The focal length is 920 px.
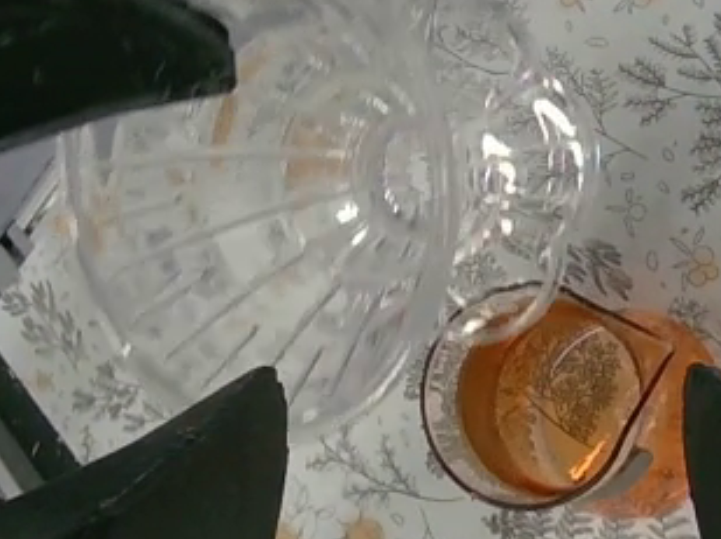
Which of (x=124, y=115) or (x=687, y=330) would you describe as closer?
(x=124, y=115)

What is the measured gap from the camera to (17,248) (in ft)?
2.07

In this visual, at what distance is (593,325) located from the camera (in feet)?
1.32

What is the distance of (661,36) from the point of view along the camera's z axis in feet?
1.36

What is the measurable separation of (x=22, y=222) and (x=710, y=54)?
0.45 m

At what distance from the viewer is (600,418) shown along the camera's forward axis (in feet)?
1.30

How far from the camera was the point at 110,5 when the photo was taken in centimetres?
18.9

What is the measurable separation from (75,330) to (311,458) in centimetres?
18.5

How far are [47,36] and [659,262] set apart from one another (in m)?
0.29

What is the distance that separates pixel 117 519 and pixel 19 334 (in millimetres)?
537

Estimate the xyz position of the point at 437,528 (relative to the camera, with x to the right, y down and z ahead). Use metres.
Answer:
(0.036, 0.121, 0.426)

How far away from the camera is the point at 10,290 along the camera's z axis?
60.5 cm

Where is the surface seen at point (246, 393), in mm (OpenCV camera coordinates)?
(-16, 18, 135)

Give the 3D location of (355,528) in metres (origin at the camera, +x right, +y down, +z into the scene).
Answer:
(-0.001, 0.126, 0.448)

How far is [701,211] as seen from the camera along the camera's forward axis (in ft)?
1.28

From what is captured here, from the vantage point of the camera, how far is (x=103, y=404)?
54.6cm

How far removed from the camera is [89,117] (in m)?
0.20

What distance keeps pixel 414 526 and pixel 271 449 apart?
308 millimetres

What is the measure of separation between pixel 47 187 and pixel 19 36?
17.74 inches
